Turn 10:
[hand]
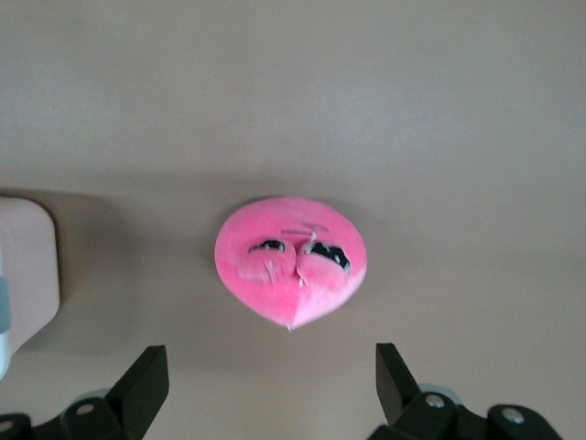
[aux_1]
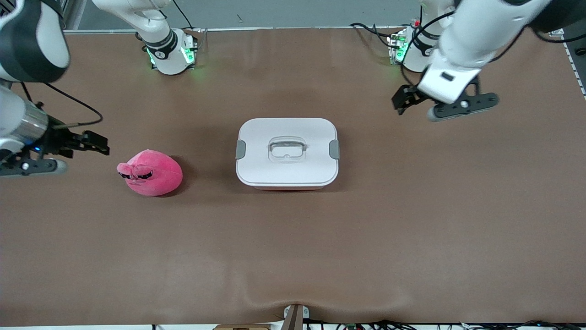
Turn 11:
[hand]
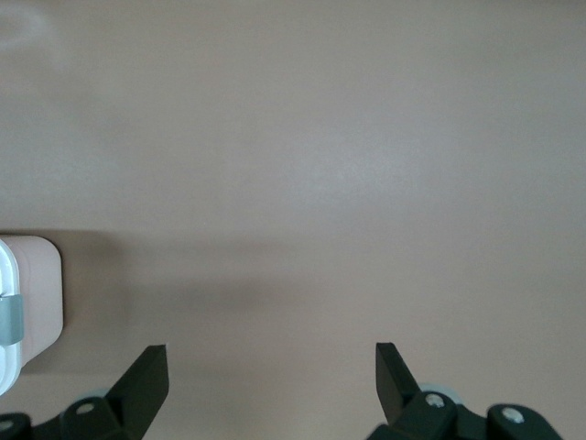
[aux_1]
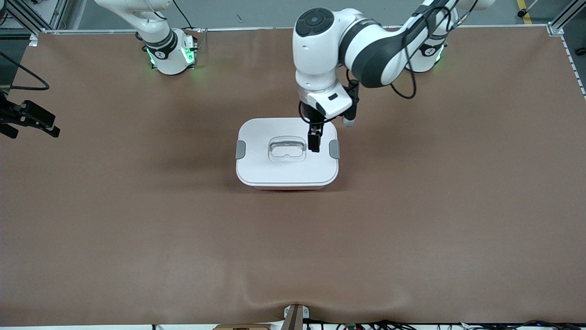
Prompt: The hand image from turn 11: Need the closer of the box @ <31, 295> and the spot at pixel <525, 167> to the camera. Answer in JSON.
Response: {"result": "box @ <31, 295>"}

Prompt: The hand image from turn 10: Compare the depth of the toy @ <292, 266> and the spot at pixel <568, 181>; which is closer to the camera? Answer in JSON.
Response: {"result": "toy @ <292, 266>"}

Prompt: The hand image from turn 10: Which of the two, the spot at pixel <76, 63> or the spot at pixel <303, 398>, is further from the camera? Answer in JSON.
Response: {"result": "spot at pixel <303, 398>"}

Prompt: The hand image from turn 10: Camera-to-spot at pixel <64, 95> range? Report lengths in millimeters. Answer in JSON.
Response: {"result_mm": 476}

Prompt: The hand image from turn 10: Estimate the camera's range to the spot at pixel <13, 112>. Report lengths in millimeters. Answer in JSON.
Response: {"result_mm": 482}

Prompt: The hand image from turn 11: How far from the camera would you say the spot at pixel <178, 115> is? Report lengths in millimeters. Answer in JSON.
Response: {"result_mm": 593}

